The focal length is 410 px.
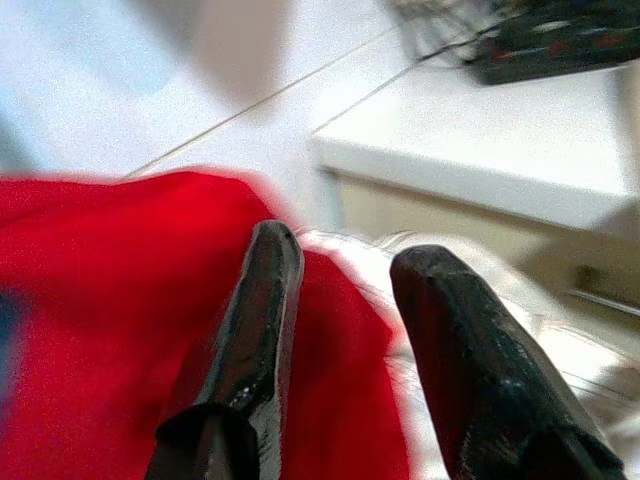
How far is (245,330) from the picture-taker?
0.210 feet

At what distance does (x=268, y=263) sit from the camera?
0.262ft

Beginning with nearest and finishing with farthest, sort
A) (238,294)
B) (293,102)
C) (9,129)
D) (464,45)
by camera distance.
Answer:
(238,294)
(9,129)
(293,102)
(464,45)

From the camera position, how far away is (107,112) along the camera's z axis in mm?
251

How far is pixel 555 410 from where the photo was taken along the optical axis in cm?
5.6

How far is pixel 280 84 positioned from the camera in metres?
0.358

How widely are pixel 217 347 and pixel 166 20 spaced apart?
0.264 m

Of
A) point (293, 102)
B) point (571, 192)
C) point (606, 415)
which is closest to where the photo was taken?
point (606, 415)

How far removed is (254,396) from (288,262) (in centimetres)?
3.2

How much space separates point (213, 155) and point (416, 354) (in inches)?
10.70

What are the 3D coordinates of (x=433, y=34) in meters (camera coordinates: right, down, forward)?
(0.148, -0.249, 0.504)

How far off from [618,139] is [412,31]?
283mm

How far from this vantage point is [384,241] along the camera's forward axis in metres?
0.278

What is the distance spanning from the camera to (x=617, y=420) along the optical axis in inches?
6.95

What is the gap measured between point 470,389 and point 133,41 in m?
0.273

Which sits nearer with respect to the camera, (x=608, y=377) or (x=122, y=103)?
(x=608, y=377)

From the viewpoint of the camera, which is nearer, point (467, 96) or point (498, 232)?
point (498, 232)

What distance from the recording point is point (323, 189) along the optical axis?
44.9cm

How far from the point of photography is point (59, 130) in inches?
9.18

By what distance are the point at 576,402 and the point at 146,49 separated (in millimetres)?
286

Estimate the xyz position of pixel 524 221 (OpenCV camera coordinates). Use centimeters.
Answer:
(16.7, -0.7, 31.7)

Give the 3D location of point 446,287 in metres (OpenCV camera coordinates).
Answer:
(0.024, 0.011, 0.075)

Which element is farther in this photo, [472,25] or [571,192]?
[472,25]
